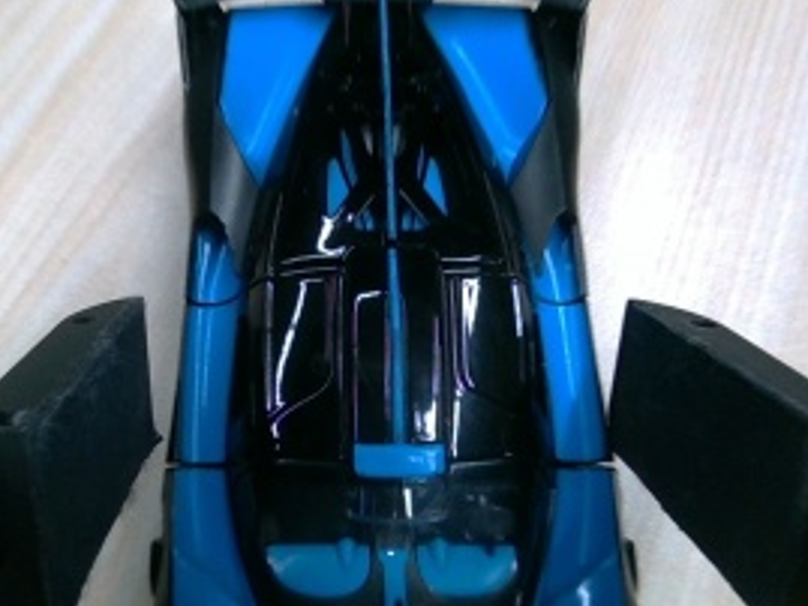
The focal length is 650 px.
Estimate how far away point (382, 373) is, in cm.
7.8
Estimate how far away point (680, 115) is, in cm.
13.7
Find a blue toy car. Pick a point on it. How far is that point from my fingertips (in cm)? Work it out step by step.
Where the fingertips would meet: pixel (380, 337), depth ~ 11.4 cm
Blue toy car: pixel (391, 484), depth ~ 7.6 cm
Ahead = object depth - fingertip depth = 7.6 - 11.4 = -3.8 cm
Right of the fingertips ~ -0.2 cm
Down from the fingertips ~ 1.5 cm
Distance = sqrt(ahead**2 + right**2 + down**2) = sqrt((-3.8)**2 + (-0.2)**2 + 1.5**2) = 4.1 cm
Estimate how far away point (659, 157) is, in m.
0.134
